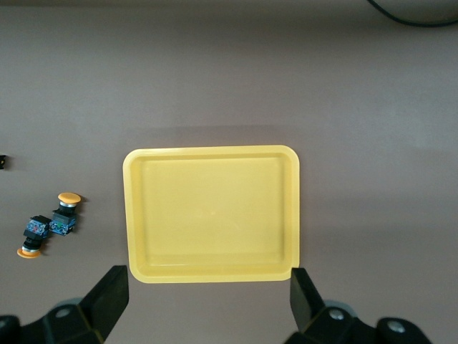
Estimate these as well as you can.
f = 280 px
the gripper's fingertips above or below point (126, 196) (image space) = below
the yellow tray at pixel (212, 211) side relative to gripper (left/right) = left
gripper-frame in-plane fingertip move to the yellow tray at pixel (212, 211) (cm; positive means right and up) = [-2, -6]
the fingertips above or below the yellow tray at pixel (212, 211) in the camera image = below
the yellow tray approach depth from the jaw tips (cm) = 39
